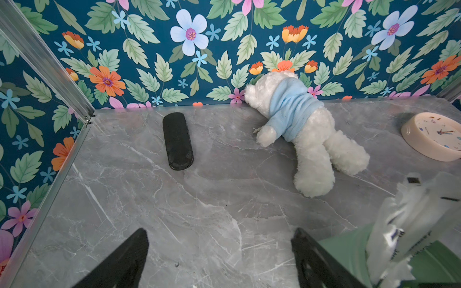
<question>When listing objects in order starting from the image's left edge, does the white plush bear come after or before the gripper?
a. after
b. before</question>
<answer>a</answer>
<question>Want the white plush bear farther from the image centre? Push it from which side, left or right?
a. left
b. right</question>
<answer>a</answer>
